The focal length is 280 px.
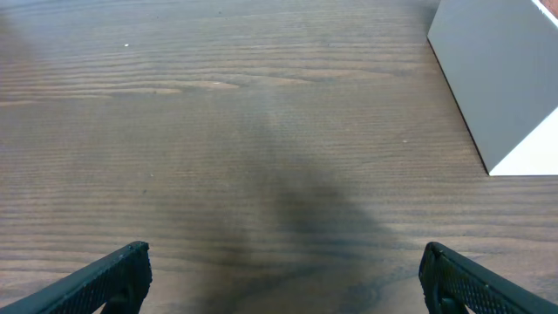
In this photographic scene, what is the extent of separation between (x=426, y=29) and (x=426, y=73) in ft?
0.271

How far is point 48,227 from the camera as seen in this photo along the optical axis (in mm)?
217

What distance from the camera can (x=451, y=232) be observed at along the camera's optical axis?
0.644ft

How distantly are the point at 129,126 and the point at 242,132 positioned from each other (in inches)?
4.42

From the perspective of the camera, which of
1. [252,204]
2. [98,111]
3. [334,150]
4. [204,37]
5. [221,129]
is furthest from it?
[204,37]

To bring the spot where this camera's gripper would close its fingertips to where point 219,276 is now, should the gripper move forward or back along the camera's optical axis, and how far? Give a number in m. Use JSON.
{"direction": "forward", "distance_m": 0.093}

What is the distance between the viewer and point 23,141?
0.882ft

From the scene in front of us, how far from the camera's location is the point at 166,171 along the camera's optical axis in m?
0.240

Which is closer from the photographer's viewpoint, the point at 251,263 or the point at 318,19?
the point at 251,263

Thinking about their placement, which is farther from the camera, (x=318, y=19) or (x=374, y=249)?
(x=318, y=19)

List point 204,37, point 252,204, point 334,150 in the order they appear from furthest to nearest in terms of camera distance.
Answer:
point 204,37
point 334,150
point 252,204

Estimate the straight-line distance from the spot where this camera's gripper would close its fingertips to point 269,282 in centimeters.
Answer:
10.2

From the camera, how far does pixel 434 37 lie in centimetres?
30.2

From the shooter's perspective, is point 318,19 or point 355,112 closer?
point 355,112

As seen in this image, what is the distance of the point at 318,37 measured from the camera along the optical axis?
33.6 centimetres

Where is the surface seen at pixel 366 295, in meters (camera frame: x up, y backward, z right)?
(-0.087, -0.177, 0.054)

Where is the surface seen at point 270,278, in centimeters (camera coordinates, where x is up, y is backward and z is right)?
(-8.0, -18.6, -0.7)

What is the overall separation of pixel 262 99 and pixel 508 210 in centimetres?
22.1

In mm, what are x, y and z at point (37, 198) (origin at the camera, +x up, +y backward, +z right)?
(-34, -232, -201)

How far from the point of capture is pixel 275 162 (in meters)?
0.238

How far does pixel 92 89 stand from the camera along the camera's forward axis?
0.306 metres

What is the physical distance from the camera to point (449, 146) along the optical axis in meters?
0.237

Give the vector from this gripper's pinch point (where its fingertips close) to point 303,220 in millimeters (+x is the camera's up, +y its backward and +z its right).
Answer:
(-12, -112, 18)

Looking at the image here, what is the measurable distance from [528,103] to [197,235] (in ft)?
0.778

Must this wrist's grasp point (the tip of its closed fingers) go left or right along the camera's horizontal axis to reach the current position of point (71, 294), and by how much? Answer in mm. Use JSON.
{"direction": "left", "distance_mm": 46}

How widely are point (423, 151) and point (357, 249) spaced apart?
0.342 ft

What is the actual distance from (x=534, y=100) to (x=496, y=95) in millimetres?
36
